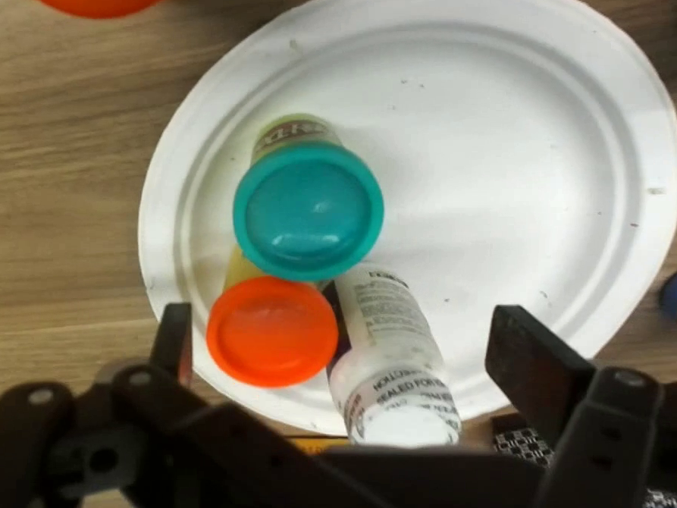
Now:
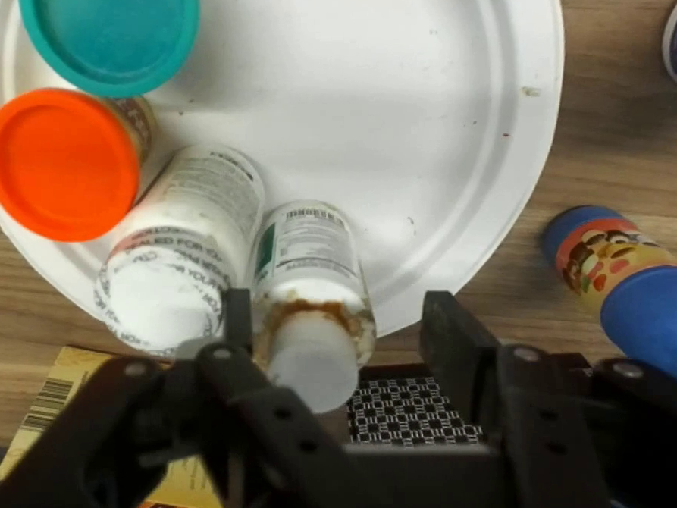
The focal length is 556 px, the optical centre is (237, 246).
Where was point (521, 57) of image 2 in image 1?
[645, 166]
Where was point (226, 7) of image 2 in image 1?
[366, 156]
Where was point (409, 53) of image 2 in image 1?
[533, 166]
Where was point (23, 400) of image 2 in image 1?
hidden
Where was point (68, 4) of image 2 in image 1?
[274, 217]
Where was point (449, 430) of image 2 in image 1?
hidden
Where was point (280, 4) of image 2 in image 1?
[415, 147]
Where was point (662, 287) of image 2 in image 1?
out of view
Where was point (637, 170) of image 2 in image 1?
out of view
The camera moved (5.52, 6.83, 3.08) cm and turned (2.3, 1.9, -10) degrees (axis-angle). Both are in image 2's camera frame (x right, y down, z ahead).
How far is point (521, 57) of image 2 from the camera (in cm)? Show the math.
In image 1: (645, 166)
Lens distortion: small
Without the rotation = (645, 166) rotated by (-2.3, -1.9, 10) degrees = (622, 259)
Shift in y = 259 - 57 = 202 px
Pixels from centre = 259 - 246 = 13 px
Depth = (focal length * move down - pixels from centre * move ahead) / shift = (556 * 6.83 - 13 * 3.08) / 202 = (3797.48 - 40.04) / 202 = 3757.44 / 202 = 18.6 cm
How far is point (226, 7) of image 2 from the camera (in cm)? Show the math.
In image 1: (366, 156)
Lens distortion: small
Without the rotation = (366, 156) rotated by (-2.3, -1.9, 10) degrees = (358, 201)
Shift in y = 201 - 7 = 194 px
Pixels from centre = 201 - 246 = -45 px
Depth = (focal length * move down - pixels from centre * move ahead) / shift = (556 * 6.83 - (-45) * 3.08) / 194 = (3797.48 - (-138.6)) / 194 = 3936.08 / 194 = 20.3 cm
